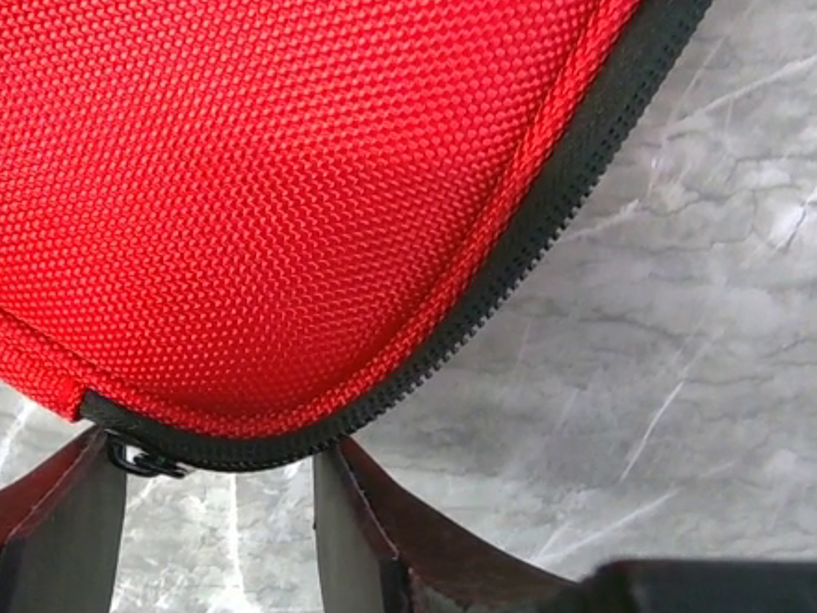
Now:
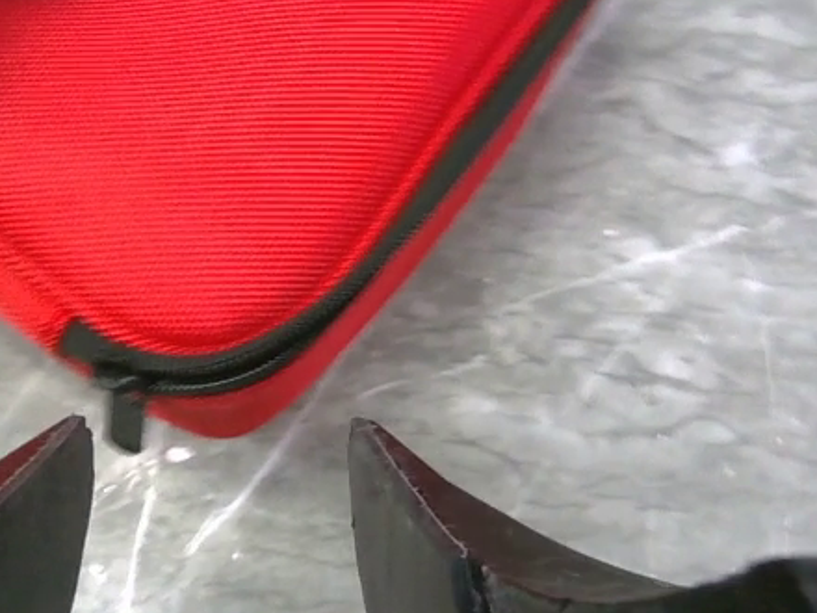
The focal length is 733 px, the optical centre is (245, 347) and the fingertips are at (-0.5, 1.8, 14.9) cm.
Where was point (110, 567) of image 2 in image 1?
[209, 497]
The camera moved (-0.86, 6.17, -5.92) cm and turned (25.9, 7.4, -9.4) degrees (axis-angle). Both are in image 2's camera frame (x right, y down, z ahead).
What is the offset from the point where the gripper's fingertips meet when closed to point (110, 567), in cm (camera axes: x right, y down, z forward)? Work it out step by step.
Same point in image 1: (209, 497)
Lens distortion: small
With the camera's turn undone = (209, 497) rotated by (-25.9, -7.4, 9.4) degrees = (29, 895)
Shift in y = 895 - 567 = 328 px
Pixels from centre = 895 - 347 = 548 px
Depth = (focal length × move down - pixels from centre × move ahead) / shift = (733 × 6.17 - 548 × (-5.92)) / 328 = (4522.61 - (-3244.16)) / 328 = 7766.77 / 328 = 23.7 cm
Right of the camera = (x - centre x) × depth / focal length = (110 - 245) × 23.7 / 733 = -4.4 cm
Down from the camera = (y - centre y) × depth / focal length = (567 - 347) × 23.7 / 733 = 7.1 cm
From the fingertips = (right, down, depth) - fingertips = (-4.4, 7.1, 23.7) - (-0.5, 1.8, 14.9) = (-3.9, 5.3, 8.8) cm
Would closing now pinch that exact spot? no
